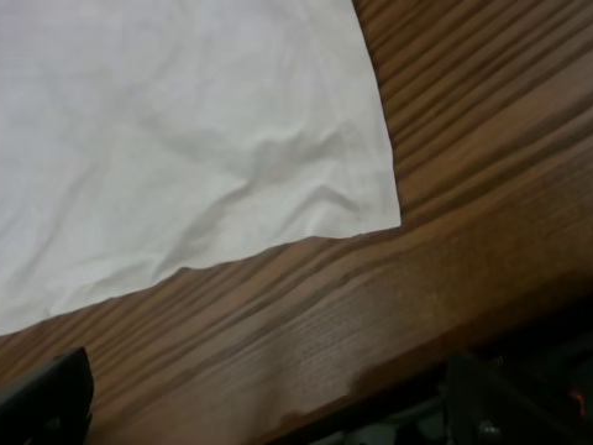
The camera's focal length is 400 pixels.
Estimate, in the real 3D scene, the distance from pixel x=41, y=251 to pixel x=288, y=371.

20.0 centimetres

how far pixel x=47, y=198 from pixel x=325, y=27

20.9 centimetres

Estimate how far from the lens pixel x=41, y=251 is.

28.0 centimetres

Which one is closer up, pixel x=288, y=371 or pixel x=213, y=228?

Pixel x=213, y=228

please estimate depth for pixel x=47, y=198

26.1 centimetres

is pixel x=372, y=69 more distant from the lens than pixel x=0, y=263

No

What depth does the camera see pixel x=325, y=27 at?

19.8 centimetres

